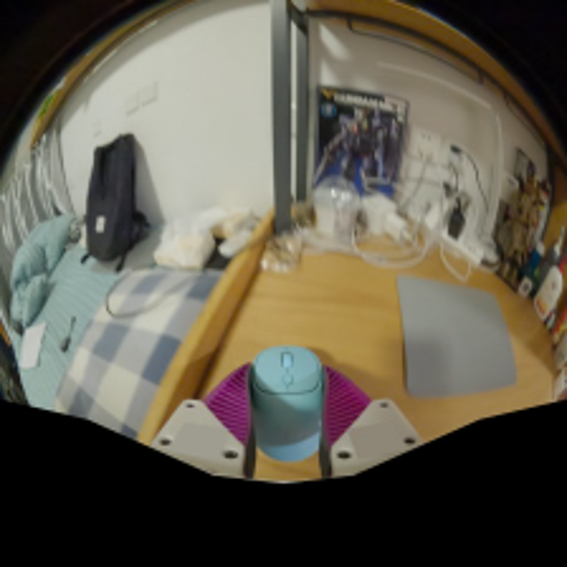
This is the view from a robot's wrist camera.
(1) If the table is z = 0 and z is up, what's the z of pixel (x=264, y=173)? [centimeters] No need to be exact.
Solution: 5
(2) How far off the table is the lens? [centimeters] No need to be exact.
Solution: 24
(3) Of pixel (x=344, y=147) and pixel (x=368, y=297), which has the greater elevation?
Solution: pixel (x=344, y=147)
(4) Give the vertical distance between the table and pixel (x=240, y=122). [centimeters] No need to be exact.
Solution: 21
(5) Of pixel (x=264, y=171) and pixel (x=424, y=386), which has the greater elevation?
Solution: pixel (x=264, y=171)
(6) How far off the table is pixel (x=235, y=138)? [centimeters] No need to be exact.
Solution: 16
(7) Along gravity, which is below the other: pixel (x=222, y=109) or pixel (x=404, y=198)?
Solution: pixel (x=404, y=198)
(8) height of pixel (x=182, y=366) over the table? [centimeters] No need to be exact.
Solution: 5
